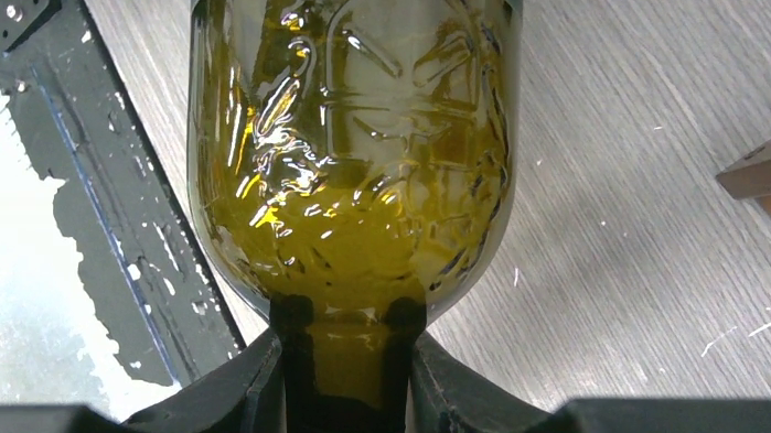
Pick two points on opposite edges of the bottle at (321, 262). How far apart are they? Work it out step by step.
Physical size ≈ 6.6 cm
Opposite edges: (211, 262), (488, 262)
Size in pixels = 488 − 211 = 277 px
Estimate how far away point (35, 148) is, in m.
0.37
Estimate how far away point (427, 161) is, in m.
0.10
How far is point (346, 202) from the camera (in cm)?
9.7
